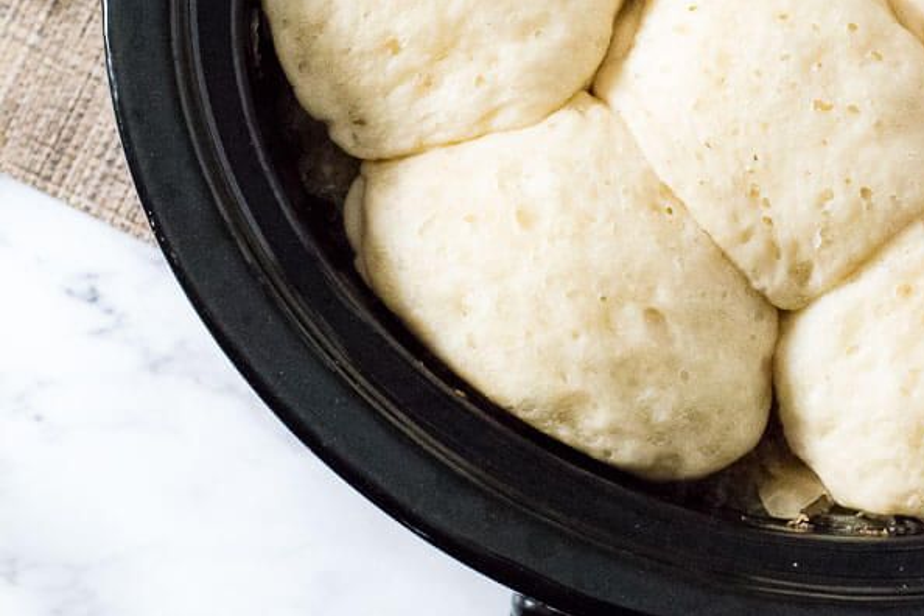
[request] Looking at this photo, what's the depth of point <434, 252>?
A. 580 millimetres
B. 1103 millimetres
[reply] A
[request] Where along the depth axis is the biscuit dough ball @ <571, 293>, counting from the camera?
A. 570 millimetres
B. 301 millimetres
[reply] A
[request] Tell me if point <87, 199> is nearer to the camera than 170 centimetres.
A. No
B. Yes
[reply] B
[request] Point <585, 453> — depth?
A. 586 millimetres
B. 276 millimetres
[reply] A
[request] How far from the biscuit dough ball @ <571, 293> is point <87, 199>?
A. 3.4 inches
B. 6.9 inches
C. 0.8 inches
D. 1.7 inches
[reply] B
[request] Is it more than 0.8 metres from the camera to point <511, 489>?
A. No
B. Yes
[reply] A
